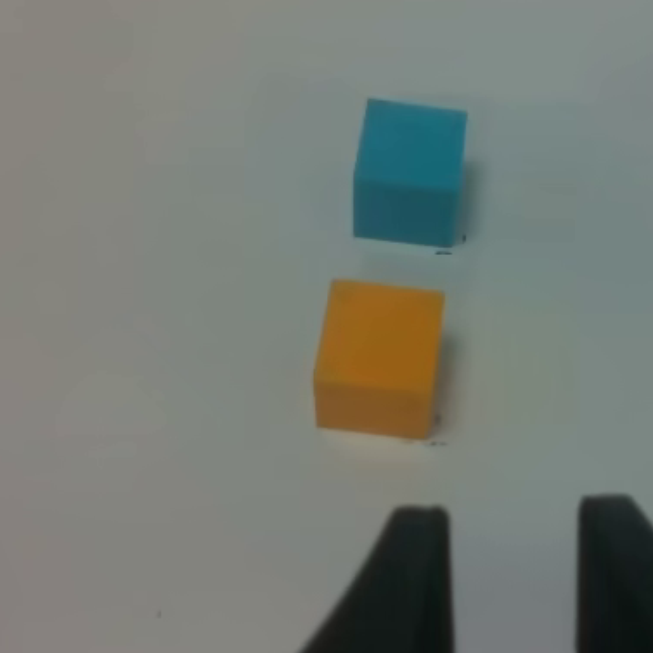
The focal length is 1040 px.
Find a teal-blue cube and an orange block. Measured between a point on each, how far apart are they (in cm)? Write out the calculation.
Teal-blue cube: at (414, 146), depth ≈ 40.1 cm
Orange block: at (380, 338), depth ≈ 35.4 cm
Difference in the image plane ≈ 7.3 cm
Depth difference = 40.1 - 35.4 = 4.7 cm
Distance = sqrt(difference in the image plane^2 + depth difference^2) = sqrt(7.3^2 + 4.7^2) = 8.7 cm
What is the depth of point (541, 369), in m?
0.39
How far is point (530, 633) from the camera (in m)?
0.34
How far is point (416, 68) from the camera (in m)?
0.48
